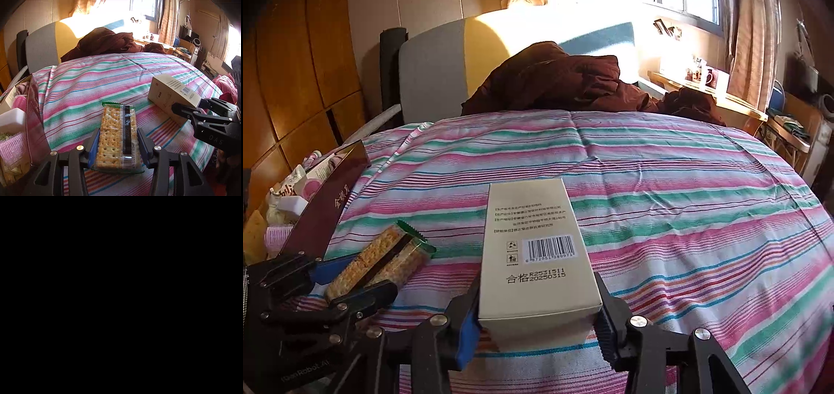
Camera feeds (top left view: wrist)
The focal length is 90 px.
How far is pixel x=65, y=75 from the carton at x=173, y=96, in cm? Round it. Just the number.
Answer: 26
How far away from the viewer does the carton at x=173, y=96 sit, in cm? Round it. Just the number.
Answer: 13
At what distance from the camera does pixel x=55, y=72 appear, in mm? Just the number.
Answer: 252
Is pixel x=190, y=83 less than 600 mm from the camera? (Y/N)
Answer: Y
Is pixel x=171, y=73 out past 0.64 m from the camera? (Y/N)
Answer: N
